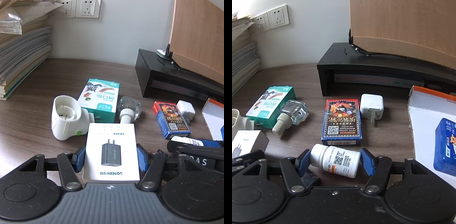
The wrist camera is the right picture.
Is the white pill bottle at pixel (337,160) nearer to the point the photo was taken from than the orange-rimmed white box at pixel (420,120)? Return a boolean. True
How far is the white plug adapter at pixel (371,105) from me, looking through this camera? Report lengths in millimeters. 214 millimeters.
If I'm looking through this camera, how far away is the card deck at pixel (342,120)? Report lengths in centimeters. 20.1 centimeters.
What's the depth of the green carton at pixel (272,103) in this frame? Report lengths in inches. 8.7 inches.
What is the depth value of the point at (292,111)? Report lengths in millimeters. 211 millimeters.
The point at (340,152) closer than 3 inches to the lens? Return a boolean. False
